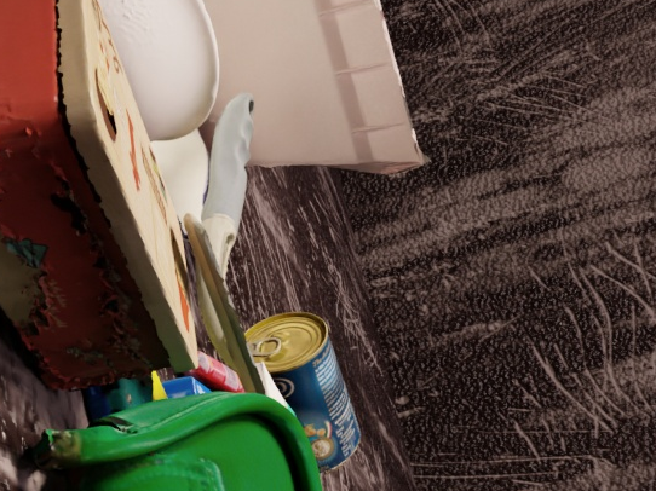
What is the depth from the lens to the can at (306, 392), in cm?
88.5
